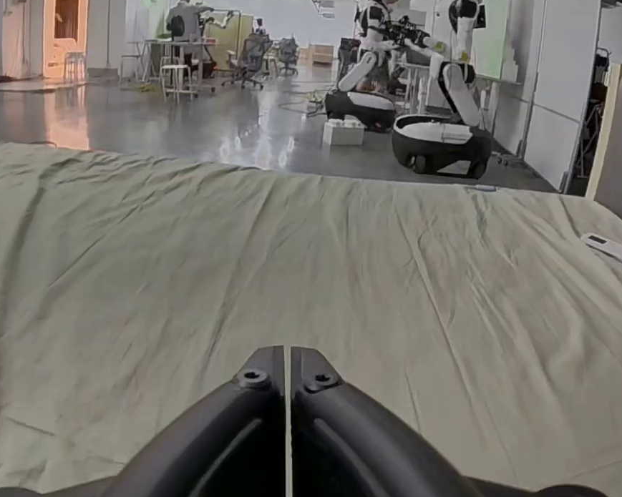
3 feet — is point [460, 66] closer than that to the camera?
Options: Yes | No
No
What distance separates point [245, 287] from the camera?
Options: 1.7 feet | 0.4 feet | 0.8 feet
1.7 feet
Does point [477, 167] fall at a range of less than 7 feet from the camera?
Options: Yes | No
No
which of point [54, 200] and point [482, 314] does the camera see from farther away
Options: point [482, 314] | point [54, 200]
point [54, 200]
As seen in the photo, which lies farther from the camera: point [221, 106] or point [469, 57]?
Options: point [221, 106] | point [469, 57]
point [221, 106]
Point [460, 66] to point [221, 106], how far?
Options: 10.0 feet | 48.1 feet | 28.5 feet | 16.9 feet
10.0 feet
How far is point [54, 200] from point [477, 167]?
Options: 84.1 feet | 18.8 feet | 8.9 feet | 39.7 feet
8.9 feet
